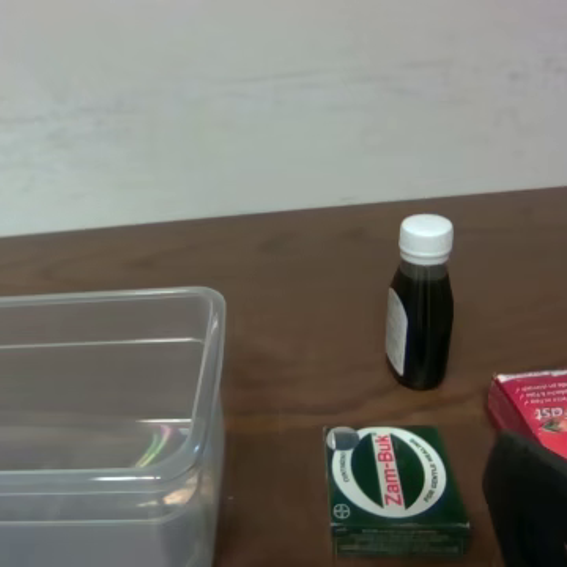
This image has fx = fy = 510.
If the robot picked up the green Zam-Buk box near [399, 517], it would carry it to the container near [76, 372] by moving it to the left in the frame.
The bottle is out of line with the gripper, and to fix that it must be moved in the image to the left.
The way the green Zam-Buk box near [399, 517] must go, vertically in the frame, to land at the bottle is up.
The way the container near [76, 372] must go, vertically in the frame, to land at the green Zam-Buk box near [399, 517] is down.
